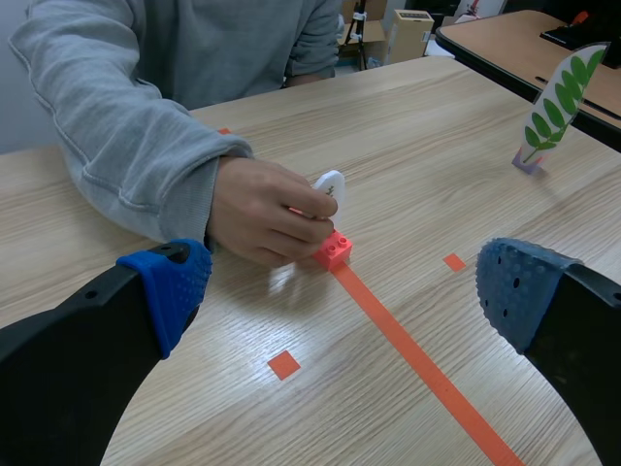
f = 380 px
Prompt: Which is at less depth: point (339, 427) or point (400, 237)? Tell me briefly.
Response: Should be point (339, 427).

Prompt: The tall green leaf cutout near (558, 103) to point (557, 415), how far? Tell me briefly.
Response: That's roughly 36.8 cm.

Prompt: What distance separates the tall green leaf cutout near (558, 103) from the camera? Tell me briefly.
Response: Somewhere near 47.1 cm.

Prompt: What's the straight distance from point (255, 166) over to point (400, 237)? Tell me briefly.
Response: Approximately 18.8 cm.

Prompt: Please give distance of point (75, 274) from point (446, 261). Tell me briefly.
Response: The distance is about 37.5 cm.

